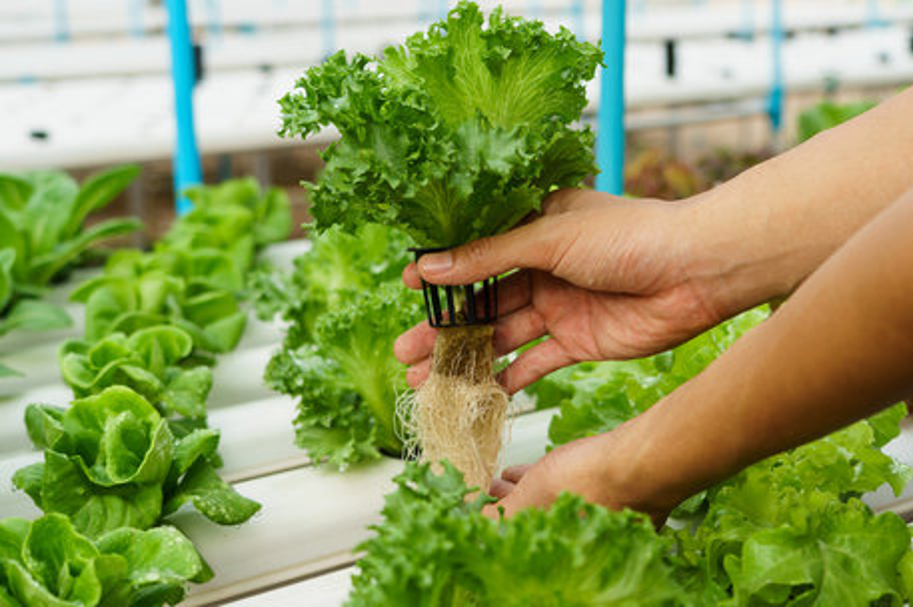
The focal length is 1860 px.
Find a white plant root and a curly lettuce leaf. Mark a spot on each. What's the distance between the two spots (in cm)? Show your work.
White plant root: at (460, 406), depth: about 96.3 cm
Curly lettuce leaf: at (448, 126), depth: about 93.0 cm
Difference across the image: about 14.3 cm
Depth difference = 96.3 - 93.0 = 3.3 cm
Total distance = sqrt(difference across the image^2 + depth difference^2) = sqrt(14.3^2 + 3.3^2) = 14.7 cm
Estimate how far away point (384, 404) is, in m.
1.078
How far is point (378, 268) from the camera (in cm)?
118.7
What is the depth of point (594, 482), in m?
0.868
